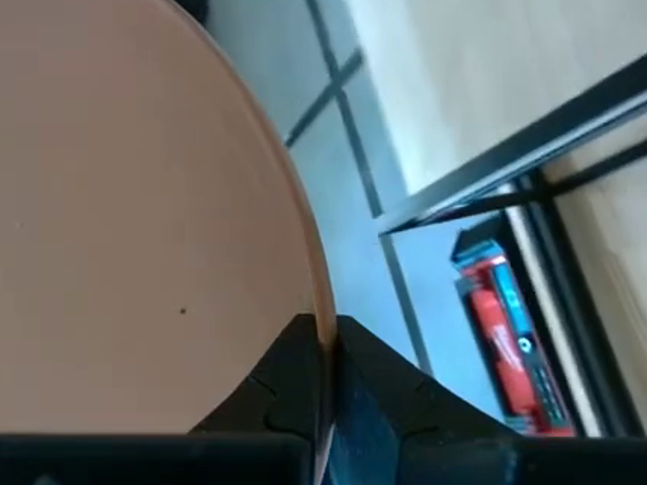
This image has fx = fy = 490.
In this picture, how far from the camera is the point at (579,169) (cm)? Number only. 37.9
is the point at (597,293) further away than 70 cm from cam no
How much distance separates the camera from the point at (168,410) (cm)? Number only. 13.3
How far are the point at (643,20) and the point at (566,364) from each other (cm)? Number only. 28.1
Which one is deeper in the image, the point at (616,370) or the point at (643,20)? point at (616,370)
